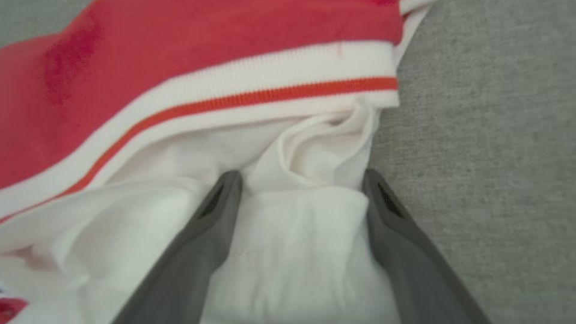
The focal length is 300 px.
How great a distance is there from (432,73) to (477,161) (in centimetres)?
3.0

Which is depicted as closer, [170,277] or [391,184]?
[170,277]

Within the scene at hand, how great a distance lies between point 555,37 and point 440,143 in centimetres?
4.7

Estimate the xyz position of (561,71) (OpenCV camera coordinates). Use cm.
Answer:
(8.1, -2.7, 8.5)

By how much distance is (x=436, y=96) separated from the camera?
3.61 inches

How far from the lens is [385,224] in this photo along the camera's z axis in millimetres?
80

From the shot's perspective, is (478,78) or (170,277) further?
(478,78)

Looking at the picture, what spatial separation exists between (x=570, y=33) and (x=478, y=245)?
69mm

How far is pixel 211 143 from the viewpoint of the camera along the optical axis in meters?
0.10

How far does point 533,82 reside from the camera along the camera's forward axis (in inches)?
3.39

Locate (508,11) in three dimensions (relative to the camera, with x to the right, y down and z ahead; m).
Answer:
(0.069, -0.047, 0.090)

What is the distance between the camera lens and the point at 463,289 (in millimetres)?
64

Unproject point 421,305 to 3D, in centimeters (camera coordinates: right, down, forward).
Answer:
(2.9, 3.1, 6.5)

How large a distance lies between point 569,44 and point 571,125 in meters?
0.03

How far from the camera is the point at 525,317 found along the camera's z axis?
8.1cm

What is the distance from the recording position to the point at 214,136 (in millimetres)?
98

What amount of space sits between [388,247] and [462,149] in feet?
0.13

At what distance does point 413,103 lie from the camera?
9.3 centimetres

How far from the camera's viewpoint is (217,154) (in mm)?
101

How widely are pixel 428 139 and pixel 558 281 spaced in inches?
2.05
